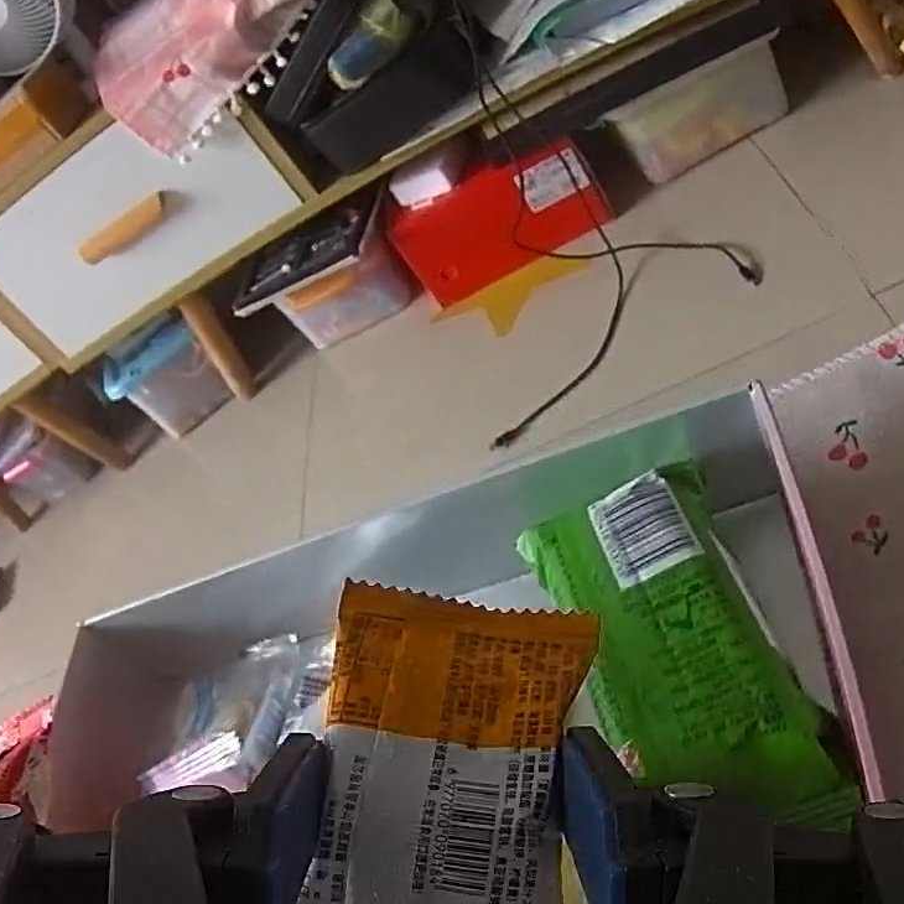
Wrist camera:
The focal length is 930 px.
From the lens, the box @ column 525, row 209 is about 37.6 inches away.
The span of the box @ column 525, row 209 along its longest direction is 8.9 inches.
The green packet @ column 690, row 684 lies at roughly 7.6 inches from the camera.
